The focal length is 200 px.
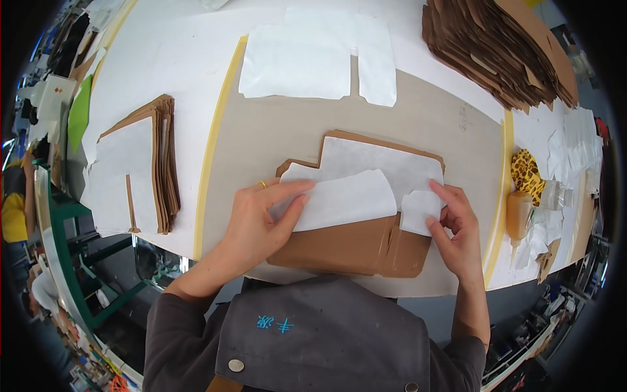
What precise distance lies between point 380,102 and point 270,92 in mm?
158

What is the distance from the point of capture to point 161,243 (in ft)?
0.895

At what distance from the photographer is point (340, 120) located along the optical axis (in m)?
0.264

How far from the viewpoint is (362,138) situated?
265 mm

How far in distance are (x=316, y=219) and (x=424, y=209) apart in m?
0.153

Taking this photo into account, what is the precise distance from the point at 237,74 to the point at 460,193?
0.368m

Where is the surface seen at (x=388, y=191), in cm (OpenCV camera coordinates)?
(9.7, -0.1, 23.5)

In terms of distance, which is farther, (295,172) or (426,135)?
(426,135)

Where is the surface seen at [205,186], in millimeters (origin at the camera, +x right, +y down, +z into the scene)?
(-153, -8, 267)

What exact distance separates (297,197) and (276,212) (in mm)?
30

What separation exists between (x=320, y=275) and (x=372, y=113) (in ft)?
0.798

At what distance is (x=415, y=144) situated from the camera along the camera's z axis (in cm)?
26.5

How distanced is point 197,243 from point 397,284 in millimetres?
325

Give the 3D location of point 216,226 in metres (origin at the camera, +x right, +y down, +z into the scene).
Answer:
(-0.138, 0.050, 0.272)

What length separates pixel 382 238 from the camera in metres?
0.269

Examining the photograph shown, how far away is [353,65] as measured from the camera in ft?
0.827

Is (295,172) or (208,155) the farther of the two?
(208,155)

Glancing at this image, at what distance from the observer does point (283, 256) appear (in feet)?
0.887

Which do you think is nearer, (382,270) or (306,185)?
(306,185)

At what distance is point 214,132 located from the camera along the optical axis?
26.2cm

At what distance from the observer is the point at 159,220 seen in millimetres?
240
